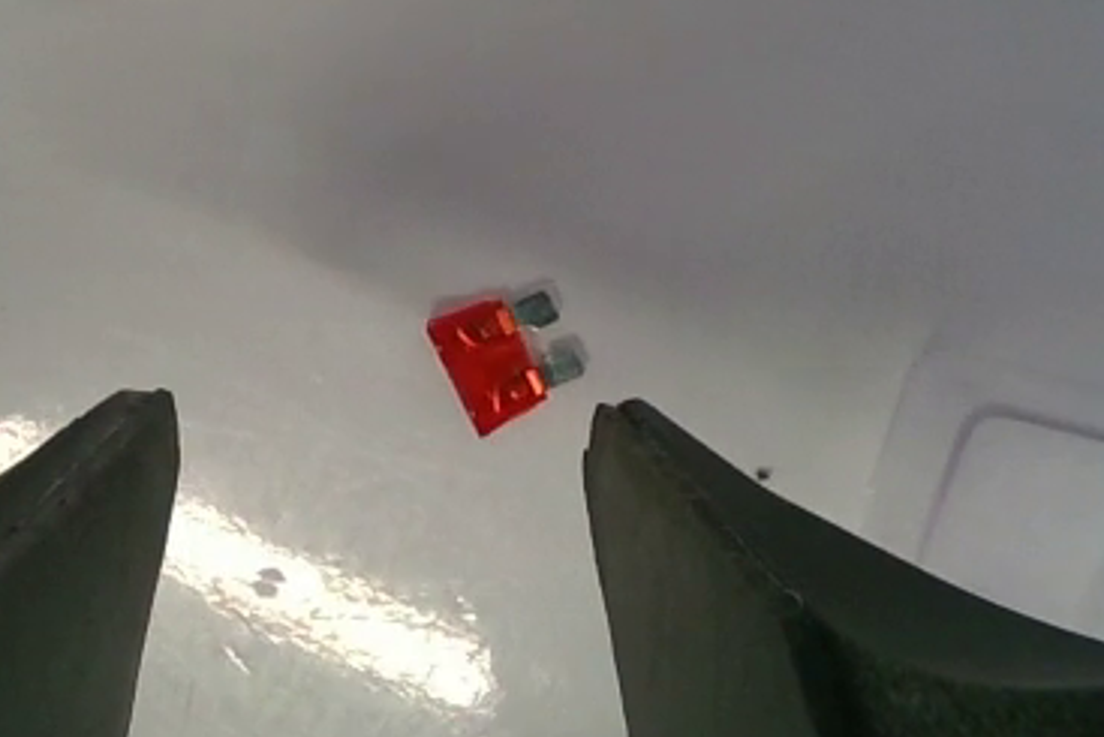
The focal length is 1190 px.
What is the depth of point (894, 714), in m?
0.061
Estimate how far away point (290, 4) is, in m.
0.168
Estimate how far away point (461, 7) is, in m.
0.165
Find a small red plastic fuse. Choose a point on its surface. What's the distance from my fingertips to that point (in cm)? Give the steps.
Where the fingertips would meet: at (357, 421), depth ≈ 14.9 cm
Small red plastic fuse: at (497, 368), depth ≈ 17.7 cm
Ahead = object depth − fingertip depth = 17.7 − 14.9 = 2.8 cm
Right of the fingertips ≈ 2.0 cm
Down from the fingertips ≈ -0.5 cm
Total distance = √(ahead² + right² + down²) = √(2.8² + 2.0² + (-0.5)²) = 3.5 cm
